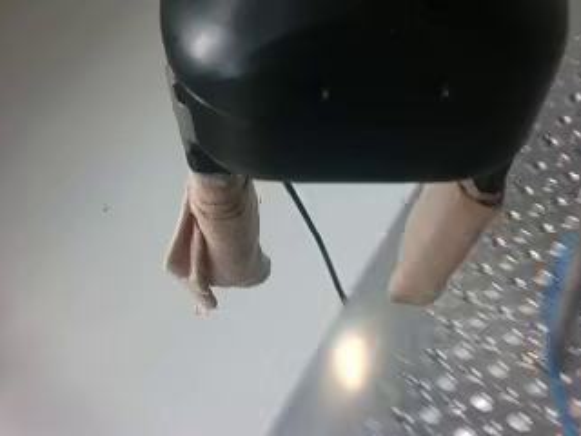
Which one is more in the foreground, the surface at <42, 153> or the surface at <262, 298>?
The surface at <262, 298> sits closer.
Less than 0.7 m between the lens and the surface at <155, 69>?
no
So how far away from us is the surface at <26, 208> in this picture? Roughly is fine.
Close to 1.4 m.
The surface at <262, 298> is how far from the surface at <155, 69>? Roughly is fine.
It comes to 0.8 m.
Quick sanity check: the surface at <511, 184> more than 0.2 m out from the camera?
yes
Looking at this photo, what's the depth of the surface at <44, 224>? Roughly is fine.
Somewhere near 1.4 m.
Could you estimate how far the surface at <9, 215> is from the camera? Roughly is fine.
I'd say 1.4 m.
